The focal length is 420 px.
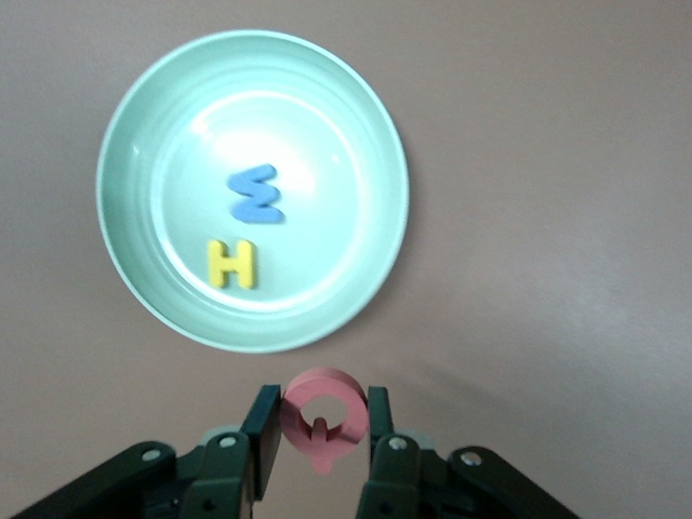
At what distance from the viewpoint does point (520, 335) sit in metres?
0.281

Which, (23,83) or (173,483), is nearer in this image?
(173,483)

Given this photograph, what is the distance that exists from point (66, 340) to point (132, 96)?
18.3cm

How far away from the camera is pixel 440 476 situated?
110mm

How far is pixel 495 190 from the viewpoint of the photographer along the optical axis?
0.899 ft

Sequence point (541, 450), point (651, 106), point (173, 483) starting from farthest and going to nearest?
1. point (541, 450)
2. point (651, 106)
3. point (173, 483)

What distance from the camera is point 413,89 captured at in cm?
27.3

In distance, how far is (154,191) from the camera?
285mm

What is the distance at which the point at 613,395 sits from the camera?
0.917ft

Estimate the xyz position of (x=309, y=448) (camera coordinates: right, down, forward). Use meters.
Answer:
(-0.015, 0.069, 0.155)

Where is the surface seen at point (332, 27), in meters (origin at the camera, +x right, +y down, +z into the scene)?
(-0.011, -0.156, 0.274)

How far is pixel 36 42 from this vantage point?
290 millimetres

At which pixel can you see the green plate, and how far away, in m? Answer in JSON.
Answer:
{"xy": [141, 119], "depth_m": 0.272}

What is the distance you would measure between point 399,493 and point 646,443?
0.279m

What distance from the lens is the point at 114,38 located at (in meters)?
0.286

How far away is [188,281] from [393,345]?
5.79 inches

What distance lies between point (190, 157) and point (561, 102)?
0.807ft

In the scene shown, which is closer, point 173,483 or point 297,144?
point 173,483
